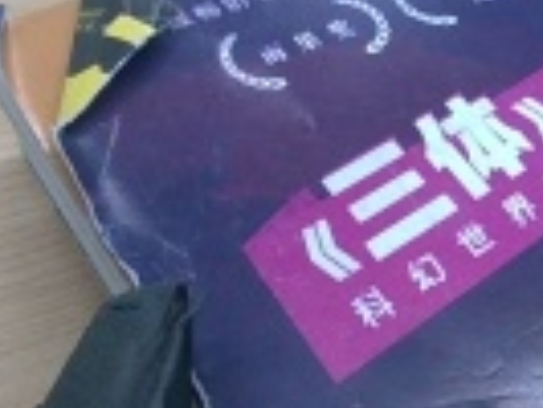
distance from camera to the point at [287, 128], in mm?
117 millimeters

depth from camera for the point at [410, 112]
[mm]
125 millimeters

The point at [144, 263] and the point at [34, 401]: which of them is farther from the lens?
The point at [34, 401]

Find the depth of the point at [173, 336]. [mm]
86 millimeters

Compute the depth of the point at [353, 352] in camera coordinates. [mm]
95 millimeters

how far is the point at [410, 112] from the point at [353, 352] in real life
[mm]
43 millimeters

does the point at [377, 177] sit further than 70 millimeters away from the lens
Yep

